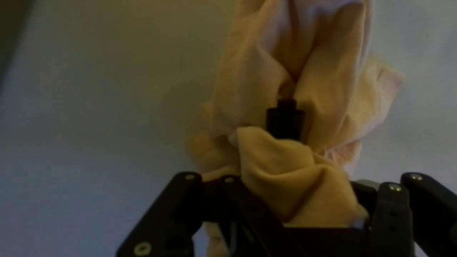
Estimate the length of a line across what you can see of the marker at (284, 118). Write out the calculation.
True span: about 2.1 cm
Edges: (266, 116), (303, 121)
Apparent span = sqrt((303 - 266)^2 + (121 - 116)^2) = 37 px
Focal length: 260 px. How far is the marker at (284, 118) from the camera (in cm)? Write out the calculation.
Depth = focal length * true span / apparent span = 260 * 2.1 / 37 = 14.8 cm
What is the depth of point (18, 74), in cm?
23.4
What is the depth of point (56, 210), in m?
0.25
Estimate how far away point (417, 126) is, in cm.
21.1
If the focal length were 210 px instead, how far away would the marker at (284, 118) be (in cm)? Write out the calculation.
Depth = focal length * true span / apparent span = 210 * 2.1 / 37 = 11.9 cm
